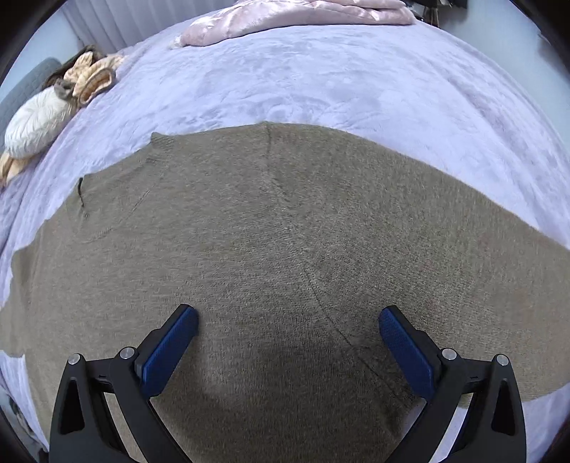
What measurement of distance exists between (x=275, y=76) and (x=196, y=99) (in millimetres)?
87

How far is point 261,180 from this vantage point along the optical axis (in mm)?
123

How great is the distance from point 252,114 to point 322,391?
0.199m

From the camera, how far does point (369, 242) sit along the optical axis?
10.5cm

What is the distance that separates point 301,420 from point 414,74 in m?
0.329

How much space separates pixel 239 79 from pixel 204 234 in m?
0.184

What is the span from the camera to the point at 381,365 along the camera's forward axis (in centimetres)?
8.7

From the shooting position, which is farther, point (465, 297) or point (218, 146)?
point (218, 146)

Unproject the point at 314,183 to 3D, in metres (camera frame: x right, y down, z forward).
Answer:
(0.015, -0.033, 0.119)

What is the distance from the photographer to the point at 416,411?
73 mm

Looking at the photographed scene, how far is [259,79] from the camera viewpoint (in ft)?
0.589

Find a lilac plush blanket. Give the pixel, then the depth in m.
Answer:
(321, 78), 0.167 m

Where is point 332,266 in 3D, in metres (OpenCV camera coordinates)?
(0.022, 0.011, 0.104)

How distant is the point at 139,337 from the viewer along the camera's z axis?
0.102 metres

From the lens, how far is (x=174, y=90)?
0.208 meters

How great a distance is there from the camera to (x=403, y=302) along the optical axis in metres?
0.094

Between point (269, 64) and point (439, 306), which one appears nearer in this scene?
point (439, 306)

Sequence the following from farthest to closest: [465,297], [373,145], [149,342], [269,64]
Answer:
[269,64] > [373,145] > [465,297] > [149,342]
